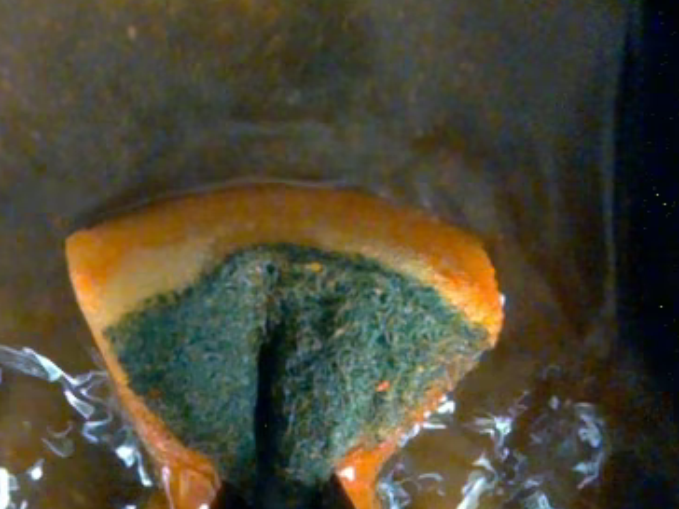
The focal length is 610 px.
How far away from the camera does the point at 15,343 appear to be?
88 millimetres

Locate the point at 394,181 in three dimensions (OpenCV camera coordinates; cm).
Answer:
(0.8, -1.1, 9.4)

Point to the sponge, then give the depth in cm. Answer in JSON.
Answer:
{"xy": [286, 347], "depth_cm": 8.0}

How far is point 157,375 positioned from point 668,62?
0.09m

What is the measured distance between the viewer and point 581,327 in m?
0.10

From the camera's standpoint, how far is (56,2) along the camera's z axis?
0.280 feet

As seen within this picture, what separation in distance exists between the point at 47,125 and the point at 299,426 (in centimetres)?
5.5

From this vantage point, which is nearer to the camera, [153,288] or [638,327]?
[153,288]

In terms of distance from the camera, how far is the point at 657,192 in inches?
3.85

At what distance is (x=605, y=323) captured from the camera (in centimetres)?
10.3

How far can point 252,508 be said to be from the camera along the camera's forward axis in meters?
0.07

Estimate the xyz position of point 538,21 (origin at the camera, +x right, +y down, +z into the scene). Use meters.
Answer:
(0.030, -0.035, 0.095)

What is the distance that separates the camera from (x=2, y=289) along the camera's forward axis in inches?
3.41

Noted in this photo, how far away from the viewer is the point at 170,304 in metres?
0.08

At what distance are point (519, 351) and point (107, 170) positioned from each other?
0.07 metres

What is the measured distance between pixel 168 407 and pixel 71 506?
30 millimetres
